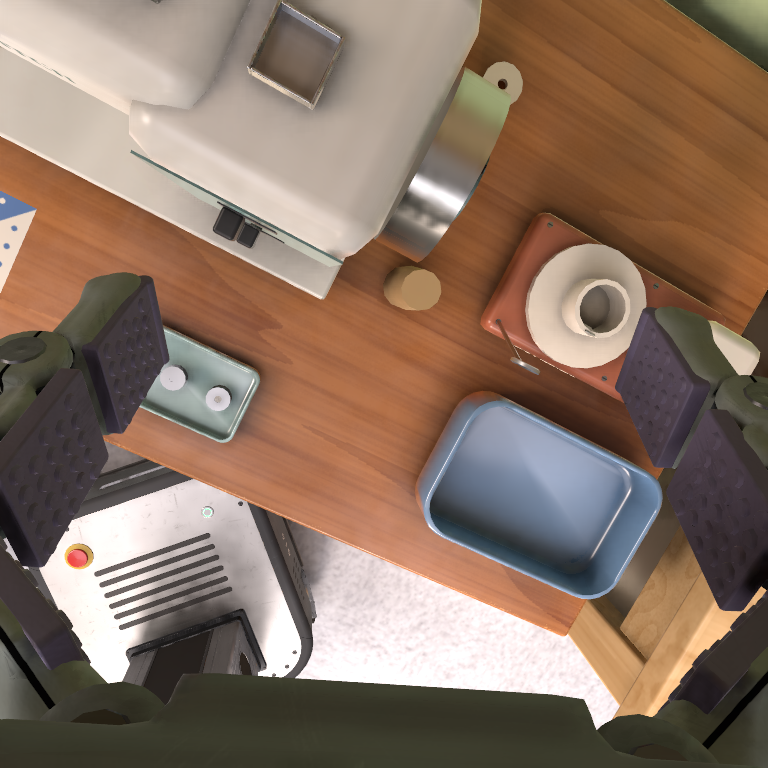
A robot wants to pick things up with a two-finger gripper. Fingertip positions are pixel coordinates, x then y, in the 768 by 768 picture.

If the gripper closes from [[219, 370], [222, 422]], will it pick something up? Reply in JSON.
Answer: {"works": true}

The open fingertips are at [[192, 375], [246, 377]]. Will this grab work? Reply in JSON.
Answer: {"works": false, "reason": "slips"}

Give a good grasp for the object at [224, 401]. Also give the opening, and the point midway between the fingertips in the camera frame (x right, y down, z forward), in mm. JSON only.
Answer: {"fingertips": [[191, 399], [247, 393]], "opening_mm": 47, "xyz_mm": [-141, 11, 521]}

